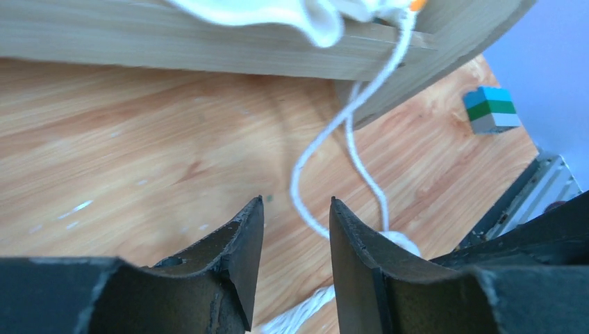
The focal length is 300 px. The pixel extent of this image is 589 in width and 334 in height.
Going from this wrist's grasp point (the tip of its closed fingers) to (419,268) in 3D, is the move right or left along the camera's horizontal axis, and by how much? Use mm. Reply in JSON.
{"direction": "right", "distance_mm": 29}

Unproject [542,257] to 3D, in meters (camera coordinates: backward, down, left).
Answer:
(-0.133, 0.039, -0.109)

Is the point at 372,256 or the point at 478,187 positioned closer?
the point at 372,256

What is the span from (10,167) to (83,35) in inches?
4.53

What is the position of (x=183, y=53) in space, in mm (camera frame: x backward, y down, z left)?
(-161, -62, 63)

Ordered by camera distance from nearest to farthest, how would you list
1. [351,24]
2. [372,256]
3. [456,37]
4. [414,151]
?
[372,256]
[351,24]
[456,37]
[414,151]

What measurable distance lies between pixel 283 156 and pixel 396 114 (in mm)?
166

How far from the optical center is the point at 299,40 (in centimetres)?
17.0

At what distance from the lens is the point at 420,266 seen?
0.236 feet

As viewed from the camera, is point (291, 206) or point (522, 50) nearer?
point (291, 206)

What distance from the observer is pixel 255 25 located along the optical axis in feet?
0.496

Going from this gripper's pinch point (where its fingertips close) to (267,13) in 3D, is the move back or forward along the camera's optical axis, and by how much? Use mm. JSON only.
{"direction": "back", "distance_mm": 25}

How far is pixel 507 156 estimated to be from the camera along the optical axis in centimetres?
44.6

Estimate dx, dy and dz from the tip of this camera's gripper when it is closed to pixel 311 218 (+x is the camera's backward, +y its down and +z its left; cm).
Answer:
(-11.8, 2.5, -1.2)

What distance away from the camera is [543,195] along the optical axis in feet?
1.525

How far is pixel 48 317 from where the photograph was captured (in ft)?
0.099

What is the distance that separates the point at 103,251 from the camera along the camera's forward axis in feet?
0.640

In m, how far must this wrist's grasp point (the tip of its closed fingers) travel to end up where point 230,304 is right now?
0.079

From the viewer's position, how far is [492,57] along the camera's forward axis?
0.529m

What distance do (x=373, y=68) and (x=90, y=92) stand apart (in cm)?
20.9

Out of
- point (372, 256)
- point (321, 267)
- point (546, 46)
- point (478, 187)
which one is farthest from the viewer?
point (546, 46)

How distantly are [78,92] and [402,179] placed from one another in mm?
306

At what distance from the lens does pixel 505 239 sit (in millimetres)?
140

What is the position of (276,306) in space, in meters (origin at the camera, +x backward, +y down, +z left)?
(-0.236, 0.108, 0.018)

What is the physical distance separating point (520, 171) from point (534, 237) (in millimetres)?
393

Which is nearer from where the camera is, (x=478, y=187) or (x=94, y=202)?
(x=94, y=202)

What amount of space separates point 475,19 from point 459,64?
0.028m
